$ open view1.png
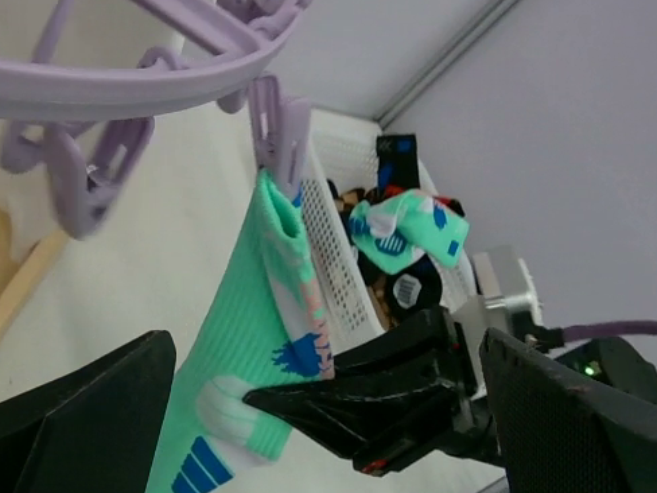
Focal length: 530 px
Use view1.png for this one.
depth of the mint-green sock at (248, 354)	0.30 m.
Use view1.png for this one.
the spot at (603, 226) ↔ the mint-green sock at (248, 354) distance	0.73 m.
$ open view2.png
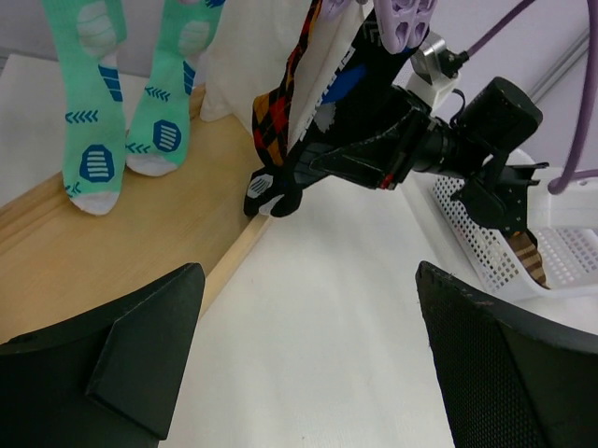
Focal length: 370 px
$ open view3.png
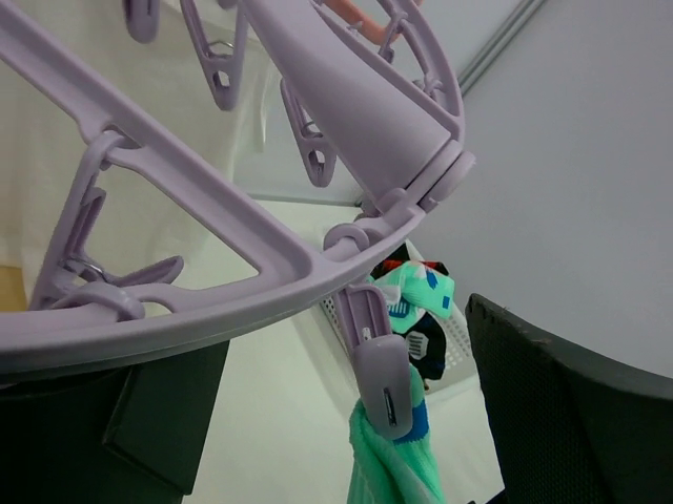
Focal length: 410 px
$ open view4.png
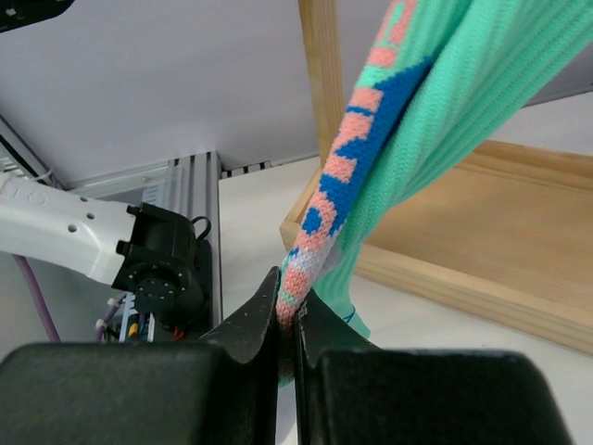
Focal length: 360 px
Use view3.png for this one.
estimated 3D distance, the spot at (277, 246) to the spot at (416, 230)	0.95 m.
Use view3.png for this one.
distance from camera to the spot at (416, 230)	1.03 m.
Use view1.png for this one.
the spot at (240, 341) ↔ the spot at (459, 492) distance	0.55 m.
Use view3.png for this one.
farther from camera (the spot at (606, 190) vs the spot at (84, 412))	The spot at (606, 190).
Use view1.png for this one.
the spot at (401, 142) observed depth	0.85 m.
